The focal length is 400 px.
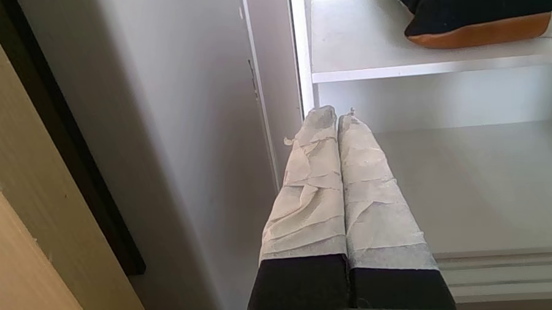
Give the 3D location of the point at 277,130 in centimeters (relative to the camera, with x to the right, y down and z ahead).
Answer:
(0.3, -2.8, 45.7)

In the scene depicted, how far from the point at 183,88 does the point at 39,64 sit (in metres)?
0.146

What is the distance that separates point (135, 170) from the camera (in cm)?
51.1

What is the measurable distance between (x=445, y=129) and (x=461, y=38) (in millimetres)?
516

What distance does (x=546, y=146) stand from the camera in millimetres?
969

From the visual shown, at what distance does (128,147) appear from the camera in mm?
486

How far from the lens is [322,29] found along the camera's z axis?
2.470 feet

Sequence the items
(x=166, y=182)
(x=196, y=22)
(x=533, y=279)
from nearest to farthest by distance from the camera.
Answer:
(x=196, y=22) < (x=166, y=182) < (x=533, y=279)

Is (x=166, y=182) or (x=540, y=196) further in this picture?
(x=540, y=196)

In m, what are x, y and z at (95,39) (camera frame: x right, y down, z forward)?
(-0.178, -0.115, 0.398)

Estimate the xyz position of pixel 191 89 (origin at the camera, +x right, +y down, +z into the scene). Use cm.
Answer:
(-8.9, -7.0, 42.7)

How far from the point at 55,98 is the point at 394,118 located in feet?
2.824

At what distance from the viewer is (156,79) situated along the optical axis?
421 millimetres

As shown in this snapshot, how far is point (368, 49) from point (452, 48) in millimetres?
138

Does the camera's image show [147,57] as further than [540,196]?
No

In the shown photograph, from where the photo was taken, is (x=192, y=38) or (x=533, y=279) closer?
(x=192, y=38)

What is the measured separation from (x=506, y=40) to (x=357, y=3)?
0.304 metres

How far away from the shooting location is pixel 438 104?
103.5 cm

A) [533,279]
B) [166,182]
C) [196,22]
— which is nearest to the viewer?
[196,22]

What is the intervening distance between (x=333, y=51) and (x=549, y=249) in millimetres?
618

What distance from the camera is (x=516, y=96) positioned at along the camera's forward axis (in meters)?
1.004

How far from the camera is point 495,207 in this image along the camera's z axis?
854 mm

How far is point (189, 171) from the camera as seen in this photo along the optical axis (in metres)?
0.506
